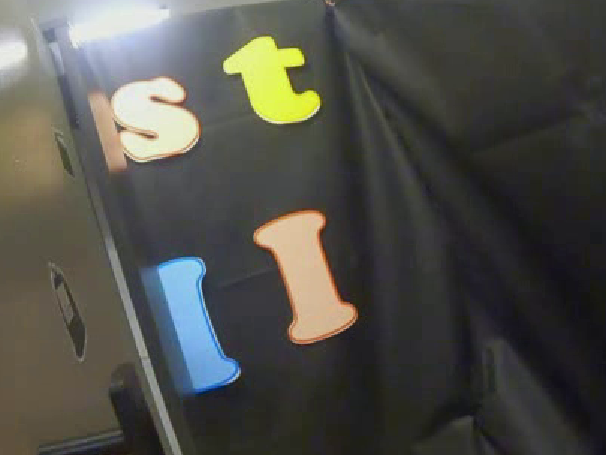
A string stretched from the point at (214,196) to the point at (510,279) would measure 665 mm.
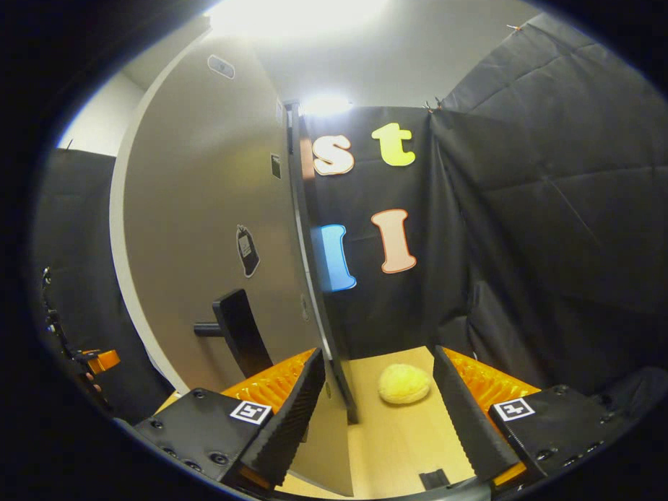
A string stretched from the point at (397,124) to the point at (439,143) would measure 247 mm.
